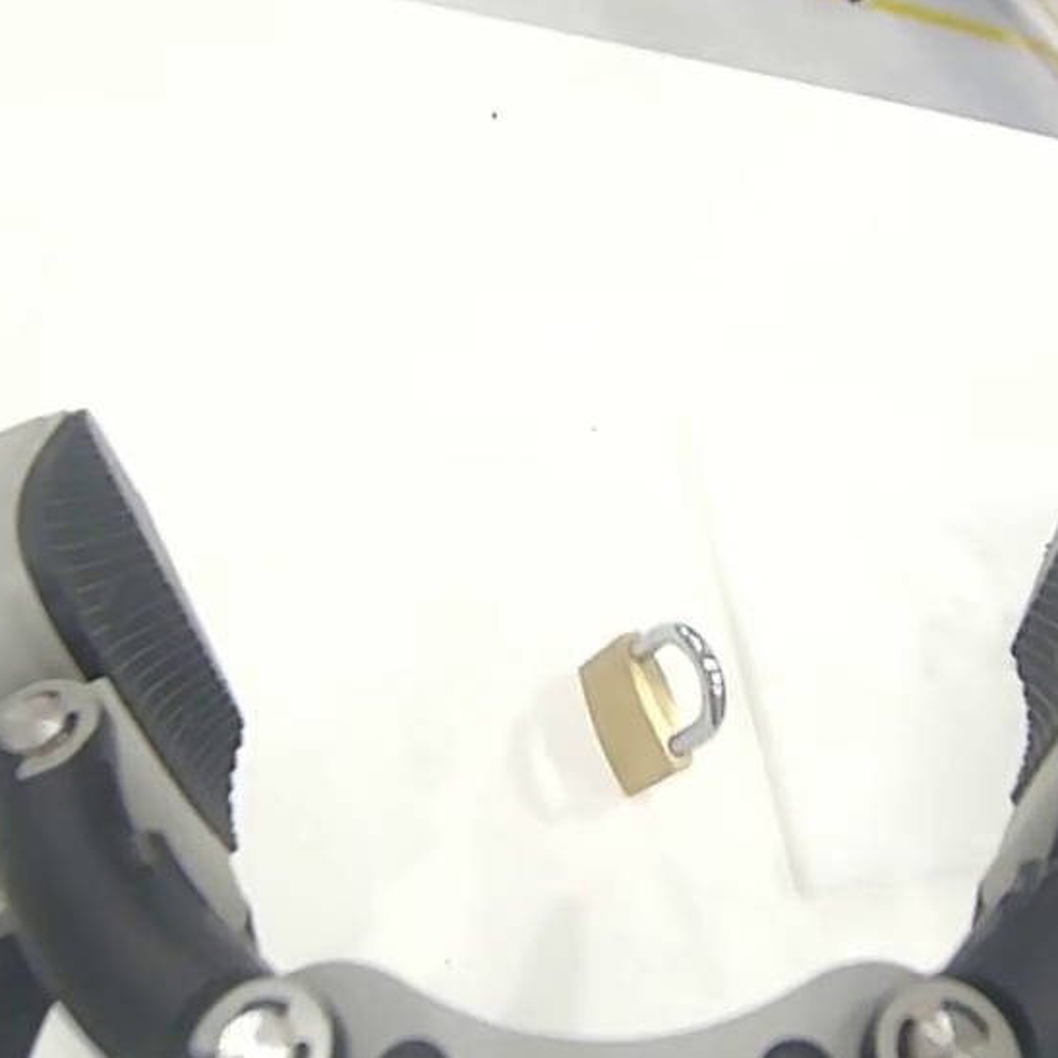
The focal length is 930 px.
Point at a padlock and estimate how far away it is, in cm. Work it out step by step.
Pixel: (646, 714)
Opposite edges: (623, 633), (689, 764)
Size in pixels = √((689 - 623)² + (764 - 633)²) = 147 px
Real size ≈ 4.4 cm
Depth = focal length · real size / size in pixels = 930 · 4.4 / 147 = 27.8 cm
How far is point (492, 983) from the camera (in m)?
0.254
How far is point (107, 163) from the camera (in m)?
0.328
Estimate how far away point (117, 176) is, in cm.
32.8
